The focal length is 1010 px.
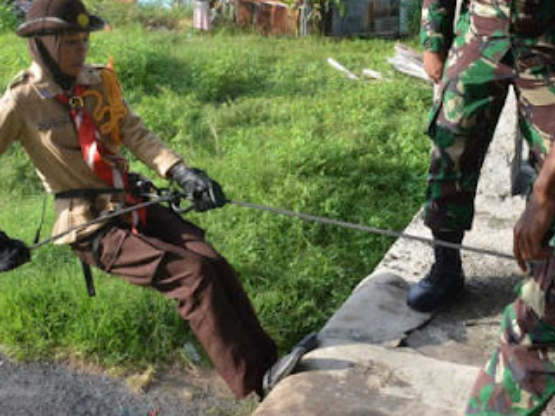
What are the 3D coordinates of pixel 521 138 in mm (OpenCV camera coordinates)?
(1313, -374, 5482)

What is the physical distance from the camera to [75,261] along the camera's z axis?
6.03 meters

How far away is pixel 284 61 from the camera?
1127 cm

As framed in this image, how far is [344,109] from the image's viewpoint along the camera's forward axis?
9.04 meters

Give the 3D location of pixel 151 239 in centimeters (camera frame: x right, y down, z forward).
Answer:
(-51, 13, 407)

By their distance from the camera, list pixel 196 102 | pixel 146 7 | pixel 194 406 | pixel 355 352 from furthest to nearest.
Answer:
pixel 146 7, pixel 196 102, pixel 194 406, pixel 355 352

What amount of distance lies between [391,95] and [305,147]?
7.98ft

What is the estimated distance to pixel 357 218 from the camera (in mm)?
6747

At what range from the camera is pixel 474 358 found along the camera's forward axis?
3995 mm

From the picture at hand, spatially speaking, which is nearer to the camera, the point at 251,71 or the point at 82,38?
the point at 82,38

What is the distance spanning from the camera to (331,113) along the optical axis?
884 centimetres

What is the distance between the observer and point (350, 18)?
42.3ft

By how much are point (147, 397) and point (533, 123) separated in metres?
2.30

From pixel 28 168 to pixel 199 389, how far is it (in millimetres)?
3311

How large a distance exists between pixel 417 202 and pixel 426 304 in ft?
9.21

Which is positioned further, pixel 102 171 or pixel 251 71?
pixel 251 71

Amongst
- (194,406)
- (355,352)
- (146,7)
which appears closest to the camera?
(355,352)

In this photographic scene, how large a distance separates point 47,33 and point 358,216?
3186mm

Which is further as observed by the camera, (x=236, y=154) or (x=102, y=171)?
(x=236, y=154)

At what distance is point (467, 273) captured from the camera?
184 inches

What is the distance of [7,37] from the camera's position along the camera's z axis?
453 inches

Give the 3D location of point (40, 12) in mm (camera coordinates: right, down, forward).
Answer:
(-963, -794, 4037)

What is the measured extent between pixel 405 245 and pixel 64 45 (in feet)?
6.39
